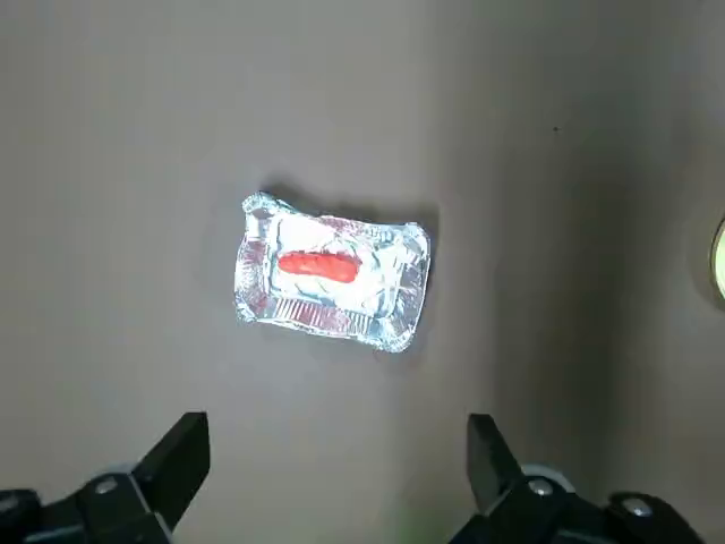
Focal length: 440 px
(1) What is the distance between the camera and the spot at pixel x=469, y=406 in millimetres? No need to be exact.
Solution: 592
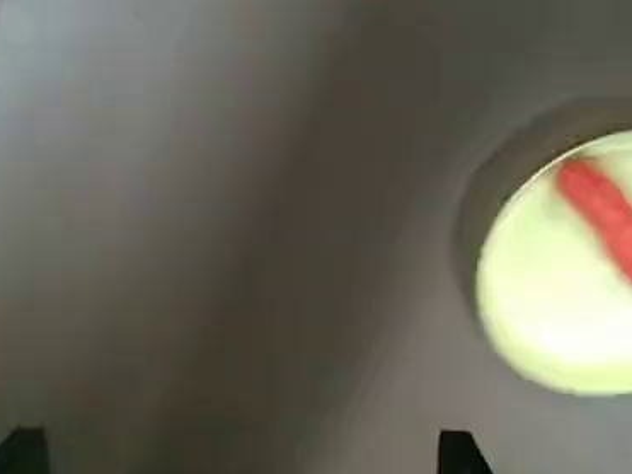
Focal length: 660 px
(2) What is the distance between the camera and the spot at pixel x=591, y=109 in millimetres? No need to be exact.
Solution: 406
